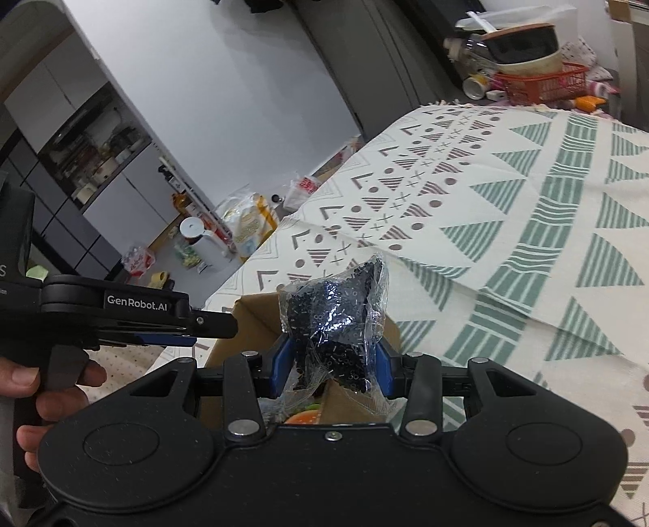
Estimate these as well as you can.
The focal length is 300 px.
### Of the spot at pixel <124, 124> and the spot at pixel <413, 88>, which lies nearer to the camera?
spot at pixel <413, 88>

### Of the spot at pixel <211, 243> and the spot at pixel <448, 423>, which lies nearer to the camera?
spot at pixel <448, 423>

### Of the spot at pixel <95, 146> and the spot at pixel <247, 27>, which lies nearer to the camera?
spot at pixel <247, 27>

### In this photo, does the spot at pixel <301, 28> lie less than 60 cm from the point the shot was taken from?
No

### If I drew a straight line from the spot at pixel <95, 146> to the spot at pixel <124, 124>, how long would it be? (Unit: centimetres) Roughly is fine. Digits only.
36

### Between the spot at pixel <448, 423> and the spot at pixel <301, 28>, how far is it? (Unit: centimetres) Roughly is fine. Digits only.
169

